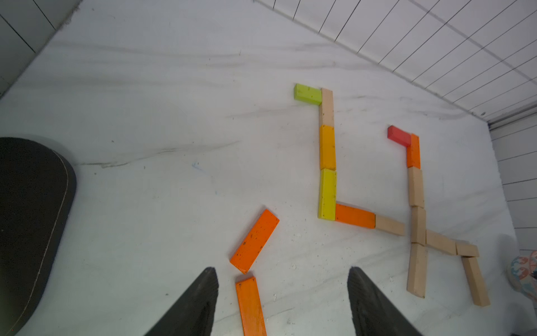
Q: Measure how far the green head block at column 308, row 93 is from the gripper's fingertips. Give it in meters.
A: Looks like 0.366 m.
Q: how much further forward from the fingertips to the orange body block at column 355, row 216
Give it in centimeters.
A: 21.7 cm forward.
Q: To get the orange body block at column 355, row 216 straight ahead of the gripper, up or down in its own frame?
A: Move the gripper down.
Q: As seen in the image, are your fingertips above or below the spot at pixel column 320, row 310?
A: The fingertips appear above the spot at pixel column 320, row 310 in the image.
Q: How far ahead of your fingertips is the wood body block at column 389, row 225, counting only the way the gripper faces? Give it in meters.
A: It's 0.226 m.
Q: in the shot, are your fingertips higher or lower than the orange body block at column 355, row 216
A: The fingertips are lower in the shot.
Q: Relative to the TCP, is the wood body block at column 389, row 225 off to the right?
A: Yes
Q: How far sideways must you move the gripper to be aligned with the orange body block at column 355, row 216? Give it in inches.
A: I'd say 5.8 in right.
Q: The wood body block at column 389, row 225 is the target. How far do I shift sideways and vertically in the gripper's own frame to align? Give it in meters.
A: The alignment correction needed for the wood body block at column 389, row 225 in the gripper's own frame is 0.221 m right and 0.176 m down.
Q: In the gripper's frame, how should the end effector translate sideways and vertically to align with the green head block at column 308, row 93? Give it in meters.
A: It's 0.064 m right and 0.040 m up in the gripper's frame.
